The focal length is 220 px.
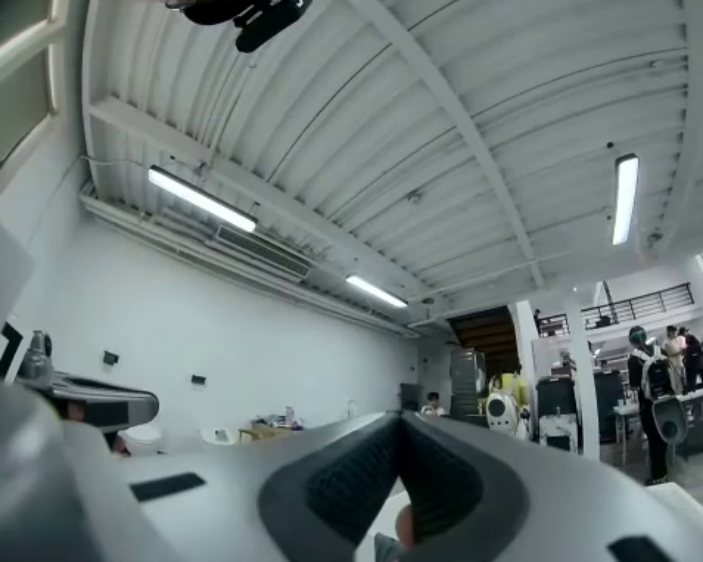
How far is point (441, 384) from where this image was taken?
15.338 feet

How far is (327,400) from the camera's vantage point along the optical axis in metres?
3.536

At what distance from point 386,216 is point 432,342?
13.353ft

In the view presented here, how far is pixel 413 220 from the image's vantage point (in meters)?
2.328

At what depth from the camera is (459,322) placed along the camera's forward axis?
4221mm

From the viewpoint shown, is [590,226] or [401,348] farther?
[401,348]

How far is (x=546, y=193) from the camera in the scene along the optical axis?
5.167ft

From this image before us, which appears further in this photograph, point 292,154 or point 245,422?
point 245,422

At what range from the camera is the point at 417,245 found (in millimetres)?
2697

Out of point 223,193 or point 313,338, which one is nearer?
point 223,193

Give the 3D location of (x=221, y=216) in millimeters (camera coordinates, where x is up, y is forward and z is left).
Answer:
(660, 2175, 1322)

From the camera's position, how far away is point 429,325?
15.558ft

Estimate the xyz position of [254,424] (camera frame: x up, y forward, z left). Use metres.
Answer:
(-1.890, 2.674, 1.414)

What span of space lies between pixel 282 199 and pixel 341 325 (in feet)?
8.652

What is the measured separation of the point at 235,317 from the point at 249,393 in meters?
1.076

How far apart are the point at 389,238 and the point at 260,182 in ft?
5.030

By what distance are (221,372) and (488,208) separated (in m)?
3.810

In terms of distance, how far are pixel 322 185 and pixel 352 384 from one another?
3406 millimetres

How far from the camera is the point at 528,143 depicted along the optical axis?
1.266 m

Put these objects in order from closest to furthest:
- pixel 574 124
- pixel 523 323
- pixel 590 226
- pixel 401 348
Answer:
pixel 574 124 < pixel 590 226 < pixel 523 323 < pixel 401 348

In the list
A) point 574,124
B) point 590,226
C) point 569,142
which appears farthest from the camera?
point 590,226

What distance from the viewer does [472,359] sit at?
3.425 m

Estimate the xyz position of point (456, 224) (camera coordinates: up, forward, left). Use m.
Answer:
(0.644, 2.252, -1.129)
